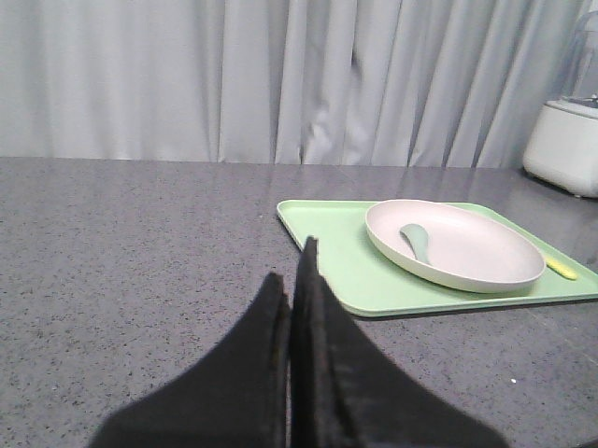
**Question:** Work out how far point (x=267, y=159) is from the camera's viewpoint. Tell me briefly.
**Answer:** About 86.4 cm from the camera.

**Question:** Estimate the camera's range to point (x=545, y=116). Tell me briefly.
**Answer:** 100.6 cm or so.

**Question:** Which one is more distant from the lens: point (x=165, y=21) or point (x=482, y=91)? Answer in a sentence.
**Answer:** Point (x=482, y=91) is deeper.

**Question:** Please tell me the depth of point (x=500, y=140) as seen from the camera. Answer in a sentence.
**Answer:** I'd estimate 105.2 cm.

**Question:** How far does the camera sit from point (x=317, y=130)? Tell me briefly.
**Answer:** Approximately 88.6 cm.

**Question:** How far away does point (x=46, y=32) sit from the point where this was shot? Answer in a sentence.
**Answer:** Its depth is about 65.3 cm.

